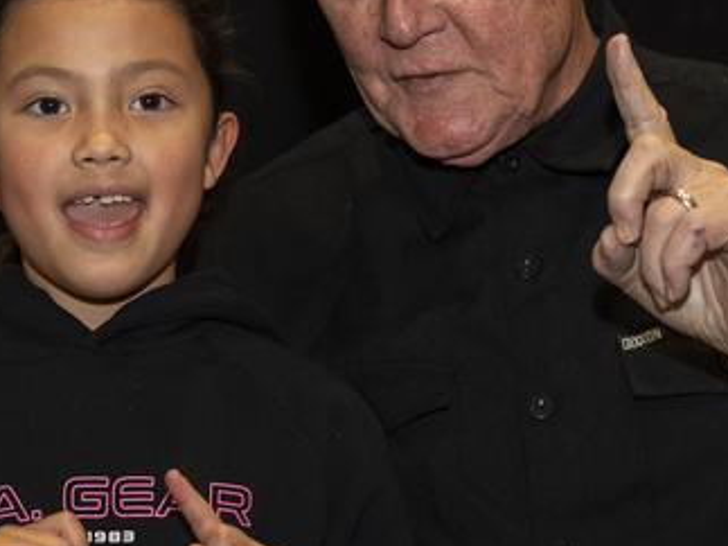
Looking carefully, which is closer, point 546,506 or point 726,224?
point 726,224

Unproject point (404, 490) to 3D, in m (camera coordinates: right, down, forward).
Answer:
(0.04, 0.24, 2.23)

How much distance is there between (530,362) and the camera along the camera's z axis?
221 centimetres

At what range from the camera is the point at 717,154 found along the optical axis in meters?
2.28

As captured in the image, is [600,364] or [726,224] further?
[600,364]

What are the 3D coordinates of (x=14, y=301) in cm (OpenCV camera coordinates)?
(-35, 3, 205)

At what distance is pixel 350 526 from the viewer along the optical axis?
2004 millimetres

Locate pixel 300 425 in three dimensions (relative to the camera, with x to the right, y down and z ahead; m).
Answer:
(-0.06, 0.15, 2.01)

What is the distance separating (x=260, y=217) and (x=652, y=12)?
1.12 m

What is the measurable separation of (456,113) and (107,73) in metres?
0.39

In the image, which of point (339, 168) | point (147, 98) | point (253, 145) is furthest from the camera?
point (253, 145)

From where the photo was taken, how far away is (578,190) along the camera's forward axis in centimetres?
229

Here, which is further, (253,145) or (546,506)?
(253,145)

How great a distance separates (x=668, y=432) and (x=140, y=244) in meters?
0.60

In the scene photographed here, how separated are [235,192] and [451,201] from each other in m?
0.31

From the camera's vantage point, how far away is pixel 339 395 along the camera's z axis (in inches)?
81.3

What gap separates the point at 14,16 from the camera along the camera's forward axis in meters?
2.12

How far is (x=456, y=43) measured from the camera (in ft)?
7.09

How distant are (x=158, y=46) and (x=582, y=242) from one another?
525 mm

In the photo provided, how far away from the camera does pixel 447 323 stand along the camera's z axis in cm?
225

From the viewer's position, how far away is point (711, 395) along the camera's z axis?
7.19ft

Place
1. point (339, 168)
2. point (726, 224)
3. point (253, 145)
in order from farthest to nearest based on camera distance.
1. point (253, 145)
2. point (339, 168)
3. point (726, 224)

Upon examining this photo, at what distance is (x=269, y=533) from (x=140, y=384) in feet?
0.64
